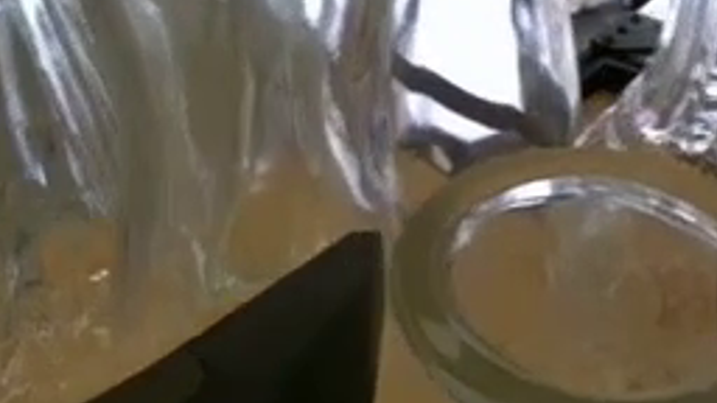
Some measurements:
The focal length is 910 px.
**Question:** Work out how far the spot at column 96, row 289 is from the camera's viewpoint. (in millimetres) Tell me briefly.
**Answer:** 184mm or so.

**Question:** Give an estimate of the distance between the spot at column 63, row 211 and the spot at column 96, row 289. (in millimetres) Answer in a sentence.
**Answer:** That's roughly 17mm.

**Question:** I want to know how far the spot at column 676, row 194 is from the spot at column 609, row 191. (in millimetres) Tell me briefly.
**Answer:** About 8mm apart.

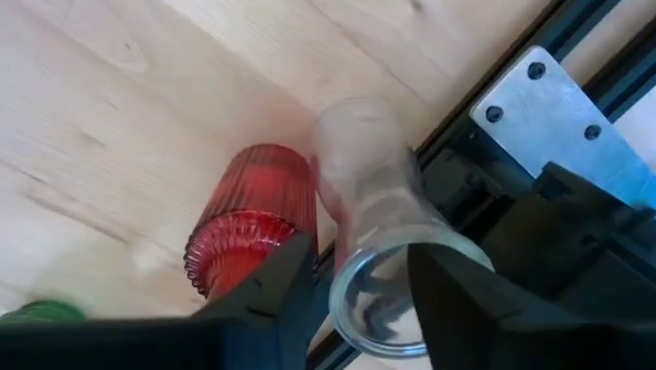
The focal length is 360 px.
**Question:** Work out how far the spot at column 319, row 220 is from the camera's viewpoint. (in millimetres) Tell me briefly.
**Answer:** 246mm or so.

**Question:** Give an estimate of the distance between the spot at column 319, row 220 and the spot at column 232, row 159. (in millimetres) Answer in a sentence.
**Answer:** That's roughly 70mm.

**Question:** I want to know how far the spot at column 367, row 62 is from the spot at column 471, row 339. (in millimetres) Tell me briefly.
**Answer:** About 170mm apart.

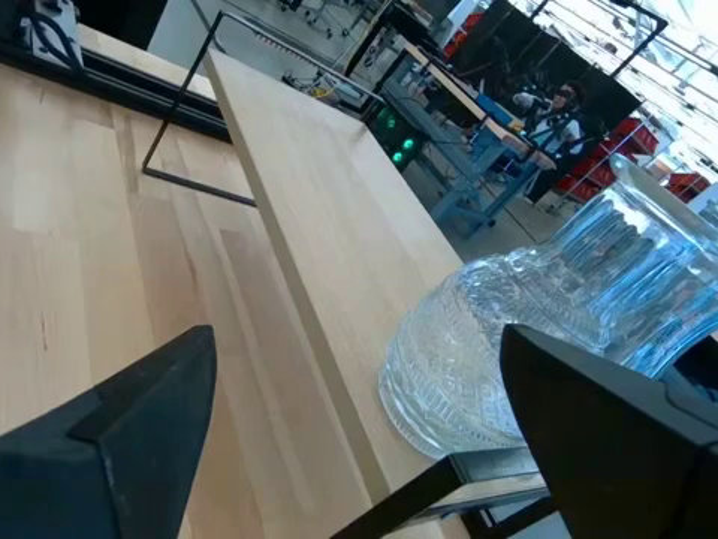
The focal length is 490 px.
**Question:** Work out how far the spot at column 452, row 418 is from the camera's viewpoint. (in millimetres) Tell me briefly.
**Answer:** 195mm or so.

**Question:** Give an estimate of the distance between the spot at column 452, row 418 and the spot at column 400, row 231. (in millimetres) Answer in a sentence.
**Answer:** That's roughly 210mm.

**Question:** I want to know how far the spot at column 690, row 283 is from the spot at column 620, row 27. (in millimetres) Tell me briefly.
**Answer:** About 4171mm apart.

